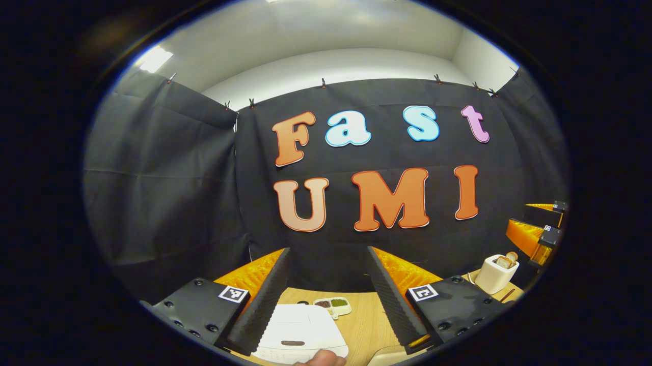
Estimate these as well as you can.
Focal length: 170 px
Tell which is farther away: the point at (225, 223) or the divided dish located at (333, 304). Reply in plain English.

It's the point at (225, 223).

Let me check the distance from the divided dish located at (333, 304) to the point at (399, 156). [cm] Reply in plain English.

Somewhere around 84.2 centimetres.

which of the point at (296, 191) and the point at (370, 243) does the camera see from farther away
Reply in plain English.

The point at (296, 191) is deeper.

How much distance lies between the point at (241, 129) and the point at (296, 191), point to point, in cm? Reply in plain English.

Best guess: 72.9 centimetres.

